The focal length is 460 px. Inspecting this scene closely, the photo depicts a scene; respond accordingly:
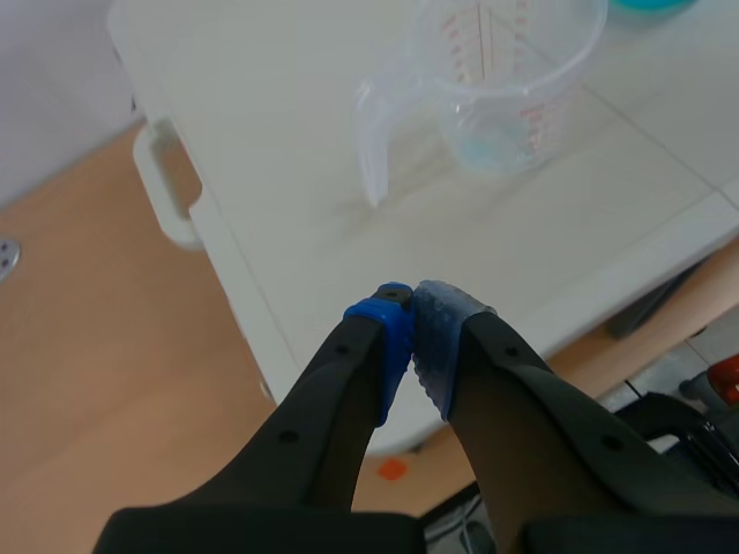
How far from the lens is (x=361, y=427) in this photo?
9.4 cm

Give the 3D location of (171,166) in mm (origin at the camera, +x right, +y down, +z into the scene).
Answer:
(-173, -102, 386)

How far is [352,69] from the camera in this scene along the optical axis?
14.18 inches

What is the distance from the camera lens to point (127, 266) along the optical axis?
24.75 inches

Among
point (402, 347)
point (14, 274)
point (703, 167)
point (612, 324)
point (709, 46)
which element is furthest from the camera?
point (14, 274)

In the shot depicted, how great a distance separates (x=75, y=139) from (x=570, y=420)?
0.848 metres

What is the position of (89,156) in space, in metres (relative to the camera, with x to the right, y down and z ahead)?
(-0.463, -0.211, 0.733)

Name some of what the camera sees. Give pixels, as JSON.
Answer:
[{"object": "empty beaker", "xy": [505, 77]}]

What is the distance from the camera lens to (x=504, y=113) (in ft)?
0.743

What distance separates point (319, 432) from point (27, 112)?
798 millimetres

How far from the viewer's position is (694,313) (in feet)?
1.440

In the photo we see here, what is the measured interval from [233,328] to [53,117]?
0.442 metres

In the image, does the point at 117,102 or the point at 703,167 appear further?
the point at 117,102

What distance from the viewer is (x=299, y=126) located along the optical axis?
348 mm

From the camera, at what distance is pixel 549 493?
70 millimetres

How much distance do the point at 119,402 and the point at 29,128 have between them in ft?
1.427

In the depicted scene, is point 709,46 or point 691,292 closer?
point 709,46

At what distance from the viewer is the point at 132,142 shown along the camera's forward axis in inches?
28.65
